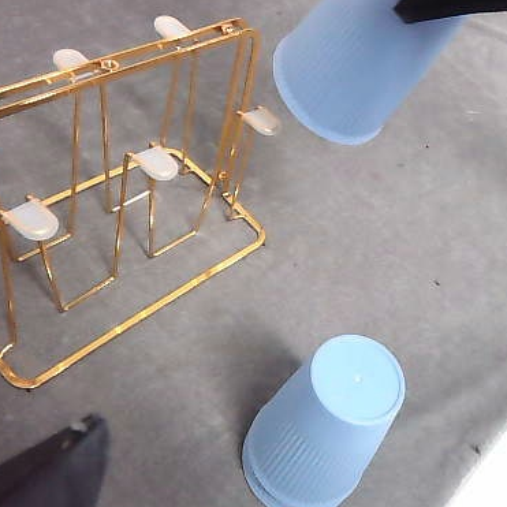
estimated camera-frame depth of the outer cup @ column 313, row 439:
35.2 centimeters.
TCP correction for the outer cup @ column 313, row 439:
Left: 1.7 centimeters, down: 13.7 centimeters.
